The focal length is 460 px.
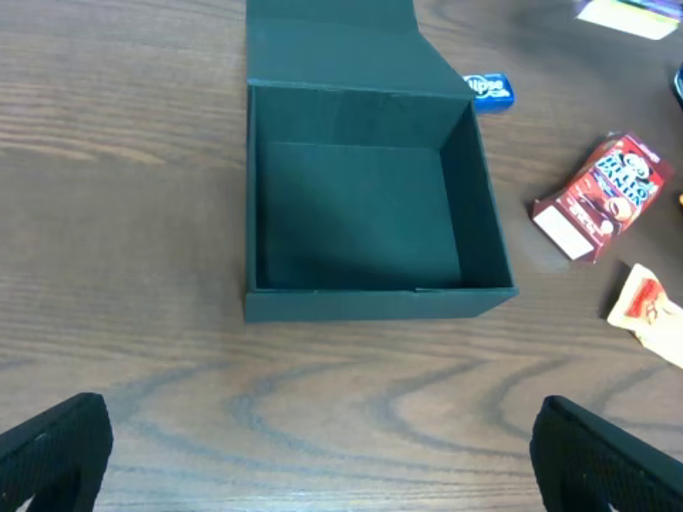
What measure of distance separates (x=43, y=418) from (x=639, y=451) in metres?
0.096

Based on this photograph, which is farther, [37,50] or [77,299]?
[37,50]

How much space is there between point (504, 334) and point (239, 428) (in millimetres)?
243

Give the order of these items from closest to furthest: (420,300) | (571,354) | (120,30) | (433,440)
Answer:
(420,300) < (433,440) < (571,354) < (120,30)

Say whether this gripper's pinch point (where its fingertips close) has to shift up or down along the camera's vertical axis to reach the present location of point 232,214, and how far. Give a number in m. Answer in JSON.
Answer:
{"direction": "up", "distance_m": 0.072}

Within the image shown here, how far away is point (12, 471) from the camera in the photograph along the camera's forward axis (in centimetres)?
6.4

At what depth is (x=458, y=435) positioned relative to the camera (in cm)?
38.0

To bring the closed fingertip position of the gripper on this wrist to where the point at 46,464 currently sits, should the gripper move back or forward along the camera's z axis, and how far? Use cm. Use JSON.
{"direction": "back", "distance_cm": 2.3}

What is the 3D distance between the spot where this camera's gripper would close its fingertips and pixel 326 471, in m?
0.286

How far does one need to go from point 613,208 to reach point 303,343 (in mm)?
313

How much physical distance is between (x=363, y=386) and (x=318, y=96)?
0.246m

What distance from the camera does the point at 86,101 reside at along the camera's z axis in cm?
42.7

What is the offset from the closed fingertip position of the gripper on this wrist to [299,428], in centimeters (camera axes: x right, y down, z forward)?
(-2.7, 10.0, 26.2)

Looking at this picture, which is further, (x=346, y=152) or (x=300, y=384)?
(x=346, y=152)

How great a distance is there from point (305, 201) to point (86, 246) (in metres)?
0.193

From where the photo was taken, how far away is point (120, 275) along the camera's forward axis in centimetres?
37.3

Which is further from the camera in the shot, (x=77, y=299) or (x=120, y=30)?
(x=120, y=30)

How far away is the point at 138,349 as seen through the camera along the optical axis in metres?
0.355

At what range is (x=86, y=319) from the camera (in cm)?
35.5

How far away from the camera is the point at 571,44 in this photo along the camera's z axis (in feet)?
1.934

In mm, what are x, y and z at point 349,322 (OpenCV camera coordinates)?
(6, 56, 396)

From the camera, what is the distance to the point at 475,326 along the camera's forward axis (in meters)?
0.419

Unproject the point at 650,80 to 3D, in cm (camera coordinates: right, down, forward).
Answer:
(38.5, -21.9, 59.1)

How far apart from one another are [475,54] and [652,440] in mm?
435

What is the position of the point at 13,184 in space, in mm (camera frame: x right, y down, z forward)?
(-284, -62, 383)

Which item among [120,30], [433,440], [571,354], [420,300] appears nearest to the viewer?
[420,300]

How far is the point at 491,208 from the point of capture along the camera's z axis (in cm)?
38.1
